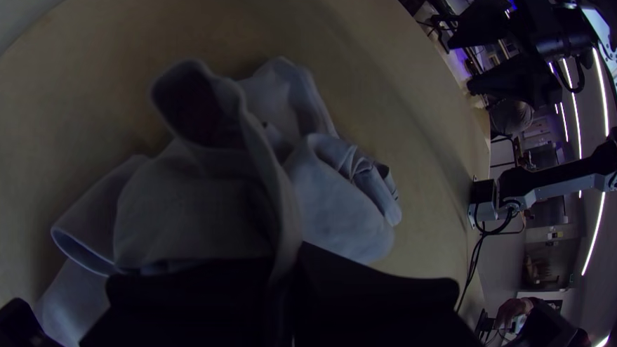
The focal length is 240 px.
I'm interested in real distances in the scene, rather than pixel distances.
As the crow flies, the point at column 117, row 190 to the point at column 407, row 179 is 31.0 centimeters.
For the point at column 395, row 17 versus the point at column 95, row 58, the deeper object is the point at column 395, row 17.
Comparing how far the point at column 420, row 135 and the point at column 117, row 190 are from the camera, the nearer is the point at column 117, row 190.
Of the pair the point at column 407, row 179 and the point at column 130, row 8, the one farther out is the point at column 407, row 179.
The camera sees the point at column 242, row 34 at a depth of 20.6 centimeters.
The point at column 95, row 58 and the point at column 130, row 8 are 6.8 centimeters apart.
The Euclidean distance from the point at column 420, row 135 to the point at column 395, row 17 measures 27.2 centimeters.
